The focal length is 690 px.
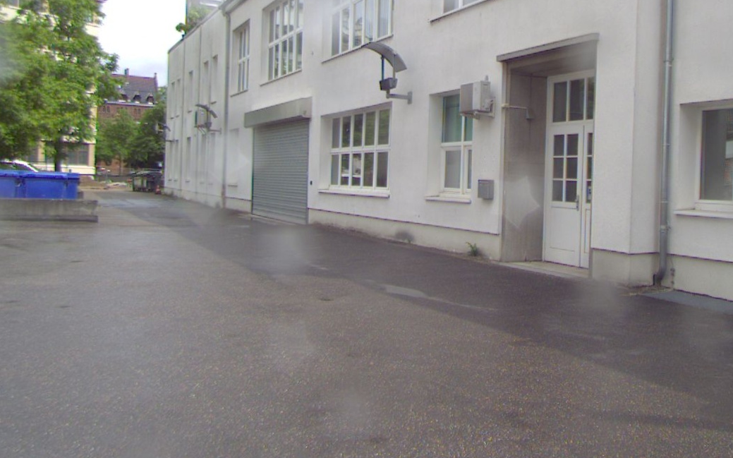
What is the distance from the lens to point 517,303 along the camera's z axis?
40.8ft

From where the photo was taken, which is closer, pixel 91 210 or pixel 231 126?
pixel 91 210

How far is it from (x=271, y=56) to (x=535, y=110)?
50.8 ft

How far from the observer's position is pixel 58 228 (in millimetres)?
18237

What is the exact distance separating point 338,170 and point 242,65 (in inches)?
447

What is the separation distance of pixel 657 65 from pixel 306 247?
7012mm

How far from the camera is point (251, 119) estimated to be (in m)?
25.7

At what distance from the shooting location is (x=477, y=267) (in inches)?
428

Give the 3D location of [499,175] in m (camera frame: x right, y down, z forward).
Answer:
(2.38, -0.92, 12.19)

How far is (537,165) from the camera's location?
1234 cm

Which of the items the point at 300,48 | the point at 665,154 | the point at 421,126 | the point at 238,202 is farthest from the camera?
the point at 238,202

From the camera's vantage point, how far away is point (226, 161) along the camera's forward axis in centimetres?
3078

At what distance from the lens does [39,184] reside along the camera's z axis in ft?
72.7

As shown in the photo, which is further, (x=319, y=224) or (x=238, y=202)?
(x=238, y=202)

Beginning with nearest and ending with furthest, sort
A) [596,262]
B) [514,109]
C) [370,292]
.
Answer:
[596,262]
[514,109]
[370,292]

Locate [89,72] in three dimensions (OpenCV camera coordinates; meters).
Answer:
(-20.33, -11.21, 52.81)

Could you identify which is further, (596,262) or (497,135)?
(497,135)

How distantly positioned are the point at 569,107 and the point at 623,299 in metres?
4.65

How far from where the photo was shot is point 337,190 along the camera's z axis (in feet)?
62.2

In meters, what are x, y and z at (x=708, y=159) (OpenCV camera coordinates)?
(6.97, -1.34, 13.53)

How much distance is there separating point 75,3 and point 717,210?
5415 cm

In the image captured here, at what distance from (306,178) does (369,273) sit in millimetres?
11322

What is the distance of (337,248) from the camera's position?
13.2 meters
